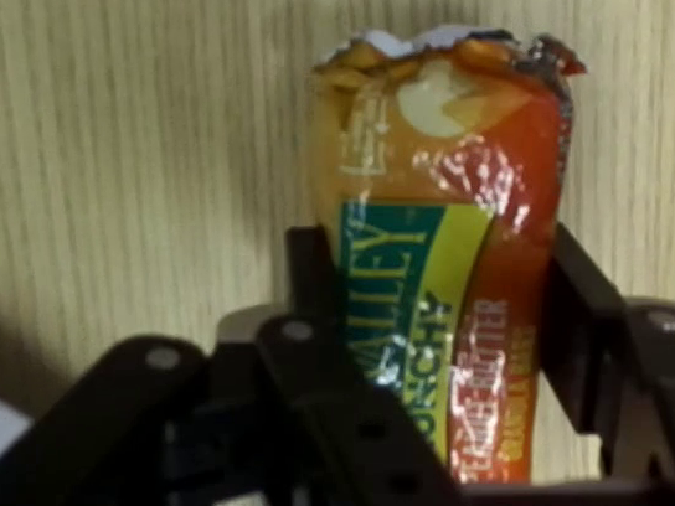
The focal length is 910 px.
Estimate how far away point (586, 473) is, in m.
0.213
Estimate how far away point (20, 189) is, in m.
0.182
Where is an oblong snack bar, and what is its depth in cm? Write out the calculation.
Location: (433, 145)
Endpoints: (328, 234), (547, 264)
Apparent span = √((547 − 328)² + (264 − 234)²) = 221 px
Physical span ≈ 3.6 cm
Depth = focal length × physical span / apparent span = 910 × 3.6 / 221 = 14.8 cm
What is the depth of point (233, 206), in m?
0.188
